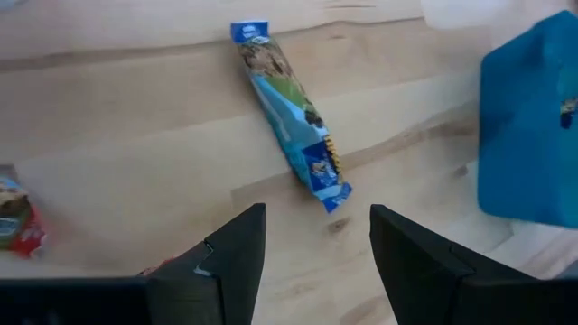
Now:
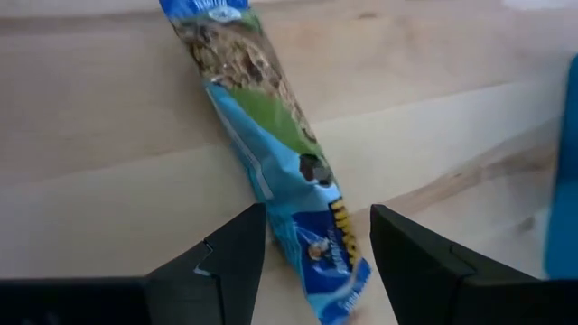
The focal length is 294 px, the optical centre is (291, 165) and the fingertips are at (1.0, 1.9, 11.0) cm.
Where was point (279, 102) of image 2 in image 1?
[292, 83]
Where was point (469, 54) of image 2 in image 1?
[407, 58]
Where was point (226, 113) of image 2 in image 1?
[263, 90]
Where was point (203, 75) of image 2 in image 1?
[251, 71]
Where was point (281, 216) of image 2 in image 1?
[295, 152]
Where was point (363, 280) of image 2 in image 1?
[347, 192]
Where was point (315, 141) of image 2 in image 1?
[312, 104]
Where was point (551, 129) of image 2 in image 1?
[471, 107]
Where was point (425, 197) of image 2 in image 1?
[384, 149]
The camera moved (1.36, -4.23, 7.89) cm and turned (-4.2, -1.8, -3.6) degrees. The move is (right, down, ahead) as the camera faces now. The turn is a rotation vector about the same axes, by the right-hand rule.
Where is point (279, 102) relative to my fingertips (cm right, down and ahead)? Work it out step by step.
Match in image 1: (292, 83)
Lens distortion: small
With the camera's turn undone = (292, 83) rotated by (4.2, 1.8, 3.6) degrees = (307, 60)
Shift in y = 60 - 102 = -42 px
Pixels from centre = 60 - 165 = -105 px
Depth = (focal length * move down - pixels from centre * move ahead) / shift = (294 * (-4.23) - (-105) * 7.89) / (-42) = (-1243.62 - (-828.45)) / (-42) = -415.17 / (-42) = 9.9 cm
Right of the camera = (x - centre x) * depth / focal length = (279 - 291) * 9.9 / 294 = -0.4 cm
Down from the camera = (y - centre y) * depth / focal length = (102 - 165) * 9.9 / 294 = -2.1 cm
From the fingertips = (right, down, depth) - fingertips = (-0.4, -2.1, 9.9) - (1.0, 1.9, 11.0) = (-1.4, -4.0, -1.1) cm
Would closing now pinch that exact spot? no
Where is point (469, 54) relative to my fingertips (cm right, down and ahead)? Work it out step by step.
Match in image 1: (407, 58)
Lens distortion: small
With the camera's turn undone = (407, 58) rotated by (4.2, 1.8, 3.6) degrees = (429, 39)
Shift in x = 429 - 469 = -40 px
Pixels from centre = 429 - 291 = 138 px
Depth = (focal length * move right - pixels from centre * move ahead) / shift = (294 * 1.36 - 138 * 7.89) / (-40) = (399.84 - 1088.82) / (-40) = -688.98 / (-40) = 17.2 cm
Right of the camera ≈ 10.6 cm
Down from the camera ≈ -6.6 cm
From the fingertips = (right, down, depth) - fingertips = (10.6, -6.6, 17.2) - (1.0, 1.9, 11.0) = (9.6, -8.5, 6.2) cm
Would closing now pinch that exact spot? no
